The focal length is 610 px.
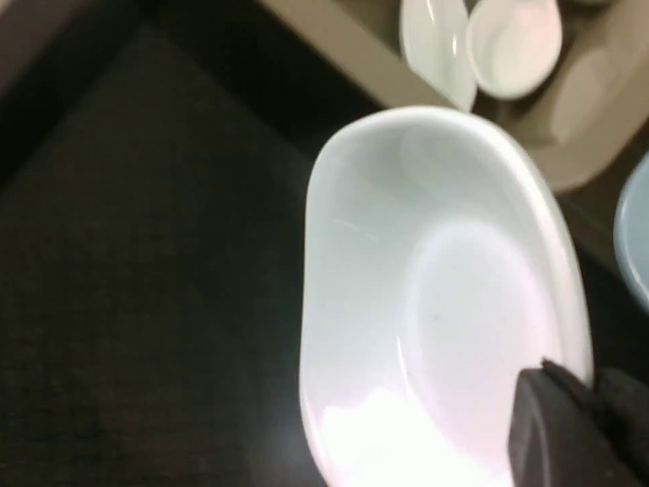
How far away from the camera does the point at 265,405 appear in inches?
11.57

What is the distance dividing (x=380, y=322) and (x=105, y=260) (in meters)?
0.191

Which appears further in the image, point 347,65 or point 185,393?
point 185,393

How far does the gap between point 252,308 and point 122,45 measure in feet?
0.483

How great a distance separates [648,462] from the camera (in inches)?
3.31

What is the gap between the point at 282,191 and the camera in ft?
1.003

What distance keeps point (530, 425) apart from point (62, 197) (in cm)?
27.2

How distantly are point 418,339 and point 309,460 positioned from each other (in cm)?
16.2

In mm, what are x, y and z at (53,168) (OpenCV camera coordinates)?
(-134, -37, 310)

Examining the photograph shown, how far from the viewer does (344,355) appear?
156mm

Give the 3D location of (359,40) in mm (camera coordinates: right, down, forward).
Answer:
(12, -71, 216)

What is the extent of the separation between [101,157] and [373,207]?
0.666 feet

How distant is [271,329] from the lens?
298 mm

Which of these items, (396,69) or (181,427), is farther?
(181,427)

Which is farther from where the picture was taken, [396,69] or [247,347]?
[247,347]

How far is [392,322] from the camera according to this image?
0.511ft

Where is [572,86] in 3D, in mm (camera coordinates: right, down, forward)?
(126, -80, 310)

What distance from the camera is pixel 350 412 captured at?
0.502 feet

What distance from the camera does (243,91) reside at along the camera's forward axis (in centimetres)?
31.1

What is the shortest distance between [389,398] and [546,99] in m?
0.216

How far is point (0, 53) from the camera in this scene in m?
0.302
